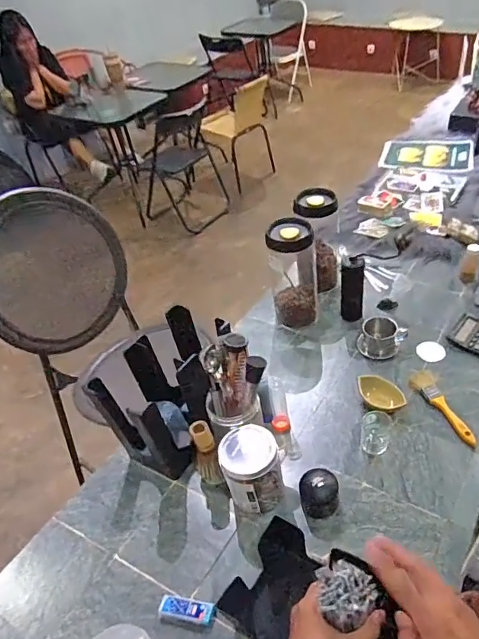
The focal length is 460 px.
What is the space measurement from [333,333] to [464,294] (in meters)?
0.353

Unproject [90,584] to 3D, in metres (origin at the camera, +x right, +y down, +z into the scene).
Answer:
(-0.230, 0.412, 0.692)

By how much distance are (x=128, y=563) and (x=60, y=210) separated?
961 mm

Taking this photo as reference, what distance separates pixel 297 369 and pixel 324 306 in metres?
0.231

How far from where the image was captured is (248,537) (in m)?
0.700

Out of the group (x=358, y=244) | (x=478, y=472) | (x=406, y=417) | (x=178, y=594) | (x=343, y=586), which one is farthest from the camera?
(x=358, y=244)

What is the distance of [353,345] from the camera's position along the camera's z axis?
101.7cm

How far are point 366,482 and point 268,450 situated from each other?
19.7cm

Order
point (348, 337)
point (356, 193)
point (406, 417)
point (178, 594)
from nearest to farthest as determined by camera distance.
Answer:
point (178, 594) → point (406, 417) → point (348, 337) → point (356, 193)

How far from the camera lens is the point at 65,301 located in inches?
54.55

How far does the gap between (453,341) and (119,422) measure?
71.7cm

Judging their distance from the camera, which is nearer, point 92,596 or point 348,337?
point 92,596

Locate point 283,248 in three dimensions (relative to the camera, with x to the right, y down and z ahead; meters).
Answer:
(0.099, -0.145, 0.998)

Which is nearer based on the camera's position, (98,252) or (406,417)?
(406,417)

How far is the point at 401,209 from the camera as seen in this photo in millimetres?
1462

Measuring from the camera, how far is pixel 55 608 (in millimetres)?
676

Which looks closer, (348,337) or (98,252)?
(348,337)

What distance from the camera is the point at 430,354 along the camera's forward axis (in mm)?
959

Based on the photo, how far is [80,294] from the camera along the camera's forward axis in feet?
4.652

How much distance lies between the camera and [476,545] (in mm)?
979

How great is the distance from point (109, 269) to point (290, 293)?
25.28 inches

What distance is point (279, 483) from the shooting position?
2.324ft

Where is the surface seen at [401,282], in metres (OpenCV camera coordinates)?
(0.391, -0.085, 1.079)
